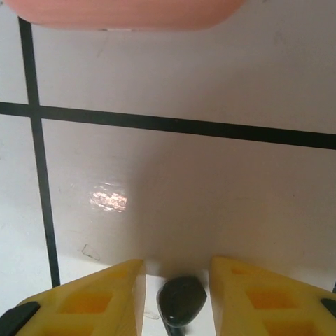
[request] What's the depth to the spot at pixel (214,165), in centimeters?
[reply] 7.9
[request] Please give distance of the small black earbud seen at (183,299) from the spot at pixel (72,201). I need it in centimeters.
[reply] 4.9
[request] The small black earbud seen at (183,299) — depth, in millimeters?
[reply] 89
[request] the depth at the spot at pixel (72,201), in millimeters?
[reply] 95
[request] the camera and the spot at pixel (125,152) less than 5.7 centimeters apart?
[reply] nope
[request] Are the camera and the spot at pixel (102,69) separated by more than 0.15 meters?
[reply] nope
